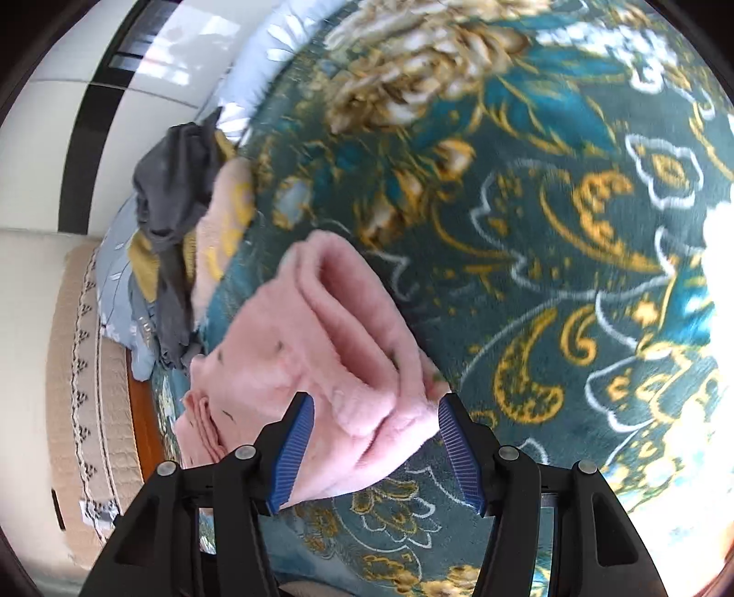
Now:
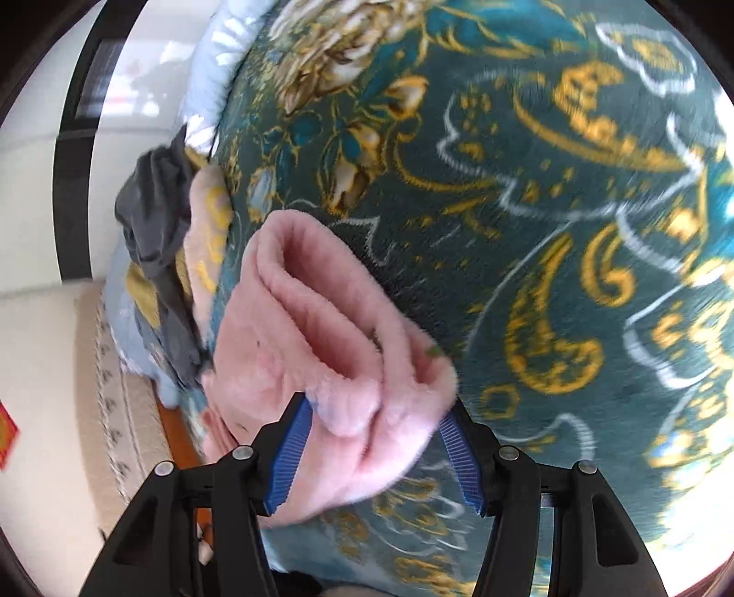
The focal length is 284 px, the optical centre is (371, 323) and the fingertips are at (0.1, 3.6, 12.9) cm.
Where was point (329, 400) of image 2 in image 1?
[354, 404]
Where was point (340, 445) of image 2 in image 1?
[351, 443]
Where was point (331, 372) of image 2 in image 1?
[358, 381]
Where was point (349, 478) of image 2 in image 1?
[345, 474]
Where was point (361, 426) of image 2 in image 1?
[372, 428]
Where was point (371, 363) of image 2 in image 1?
[390, 379]
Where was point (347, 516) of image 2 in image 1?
[322, 511]
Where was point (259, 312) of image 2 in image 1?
[299, 321]
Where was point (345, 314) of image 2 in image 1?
[371, 335]
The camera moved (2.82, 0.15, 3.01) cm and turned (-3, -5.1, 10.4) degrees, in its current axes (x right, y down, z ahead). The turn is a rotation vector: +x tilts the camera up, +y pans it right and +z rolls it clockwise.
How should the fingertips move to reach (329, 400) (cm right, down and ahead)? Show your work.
Same point in image 1: (354, 404)
Lens distortion: small
Corrected for the turn = (354, 404) rotated by (3, 5.1, -10.4) degrees = (393, 388)
Disparity in x = 393 - 329 = 64 px
Pixels from centre = 393 - 371 = 22 px
Depth = (focal length × move right - pixels from centre × move ahead) / disparity = (284 × 2.82 - 22 × 3.01) / 64 = (800.88 - 66.22) / 64 = 734.66 / 64 = 11.5 cm
Right of the camera = (x - centre x) × depth / focal length = (329 - 371) × 11.5 / 284 = -1.7 cm
Down from the camera = (y - centre y) × depth / focal length = (400 - 323) × 11.5 / 284 = 3.1 cm
Offset = (right, down, depth) - fingertips = (-1.7, 3.1, 11.5) - (0.1, 3.6, 12.9) = (-1.8, -0.5, -1.4) cm
Would closing now pinch that exact spot? yes
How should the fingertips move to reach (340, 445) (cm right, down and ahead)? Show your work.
Same point in image 1: (351, 443)
Lens distortion: small
Corrected for the turn = (351, 443) rotated by (3, 5.1, -10.4) degrees = (397, 425)
Disparity in x = 397 - 340 = 57 px
Pixels from centre = 397 - 371 = 26 px
Depth = (focal length × move right - pixels from centre × move ahead) / disparity = (284 × 2.82 - 26 × 3.01) / 57 = (800.88 - 78.26) / 57 = 722.62 / 57 = 12.7 cm
Right of the camera ≈ -1.5 cm
Down from the camera ≈ 5.9 cm
Offset = (right, down, depth) - fingertips = (-1.5, 5.9, 12.7) - (0.1, 3.6, 12.9) = (-1.6, 2.3, -0.2) cm
Would closing now pinch that exact spot? no
